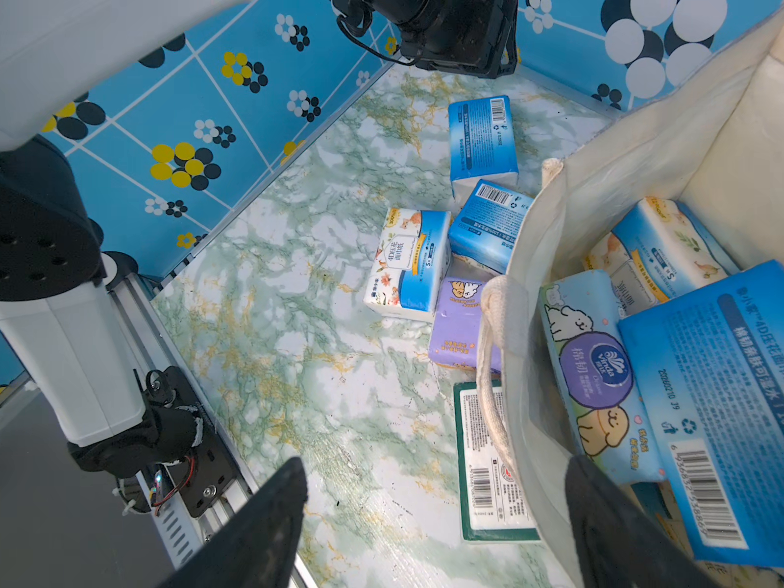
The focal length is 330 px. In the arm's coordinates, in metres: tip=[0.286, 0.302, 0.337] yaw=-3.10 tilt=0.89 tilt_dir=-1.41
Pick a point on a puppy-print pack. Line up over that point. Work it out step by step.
Puppy-print pack: at (595, 377)
Going straight down, the gripper lands at: (467, 453)
Gap right in the picture ≈ 0.099 m
Gap up in the picture ≈ 0.051 m
Picture right, in the arm's axes = (cos(yaw), sin(yaw)) = (cos(-3.10), sin(-3.10)) = (-0.999, -0.042)
Picture up, in the arm's axes = (-sin(yaw), cos(yaw)) = (0.042, -0.999)
Move = gap right · picture right + gap up · picture up = 0.099 · (-0.999, -0.042) + 0.051 · (0.042, -0.999) = (-0.097, -0.055) m
New position = tip + move = (0.286, 0.302) + (-0.097, -0.055) = (0.189, 0.247) m
Length of the move = √((-0.097)² + (-0.055)²) = 0.112 m
Lined up before moving (within 0.02 m)? 0.112 ≥ 0.02, so no
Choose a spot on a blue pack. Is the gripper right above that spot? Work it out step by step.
Blue pack: at (753, 406)
Going straight down, the gripper lands at: (467, 453)
Gap right in the picture ≈ 0.158 m
Gap up in the picture ≈ 0.026 m
Picture right, in the arm's axes = (cos(yaw), sin(yaw)) = (cos(-3.10), sin(-3.10)) = (-0.999, -0.042)
Picture up, in the arm's axes = (-sin(yaw), cos(yaw)) = (0.042, -0.999)
Move = gap right · picture right + gap up · picture up = 0.158 · (-0.999, -0.042) + 0.026 · (0.042, -0.999) = (-0.157, -0.033) m
New position = tip + move = (0.286, 0.302) + (-0.157, -0.033) = (0.129, 0.269) m
Length of the move = √((-0.157)² + (-0.033)²) = 0.160 m
Lined up (within 0.02 m)? 0.160 ≥ 0.02, so no
